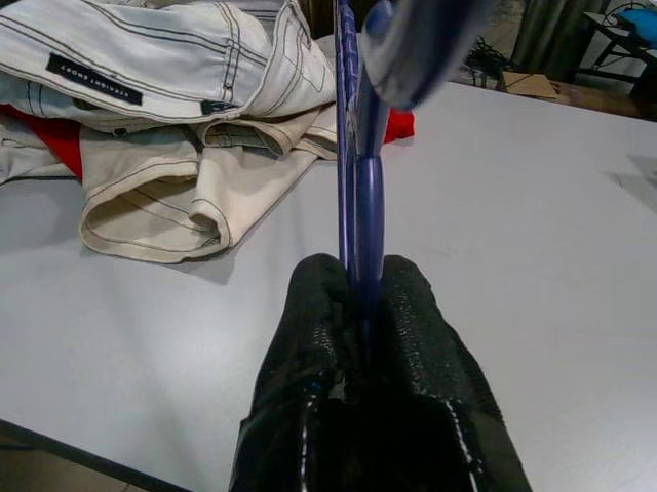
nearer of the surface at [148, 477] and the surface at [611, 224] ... surface at [148, 477]
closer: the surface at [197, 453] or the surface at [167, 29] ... surface at [197, 453]
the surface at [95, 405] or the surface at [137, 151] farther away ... surface at [137, 151]
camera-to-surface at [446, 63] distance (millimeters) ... 59
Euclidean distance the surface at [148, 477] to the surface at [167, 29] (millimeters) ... 313
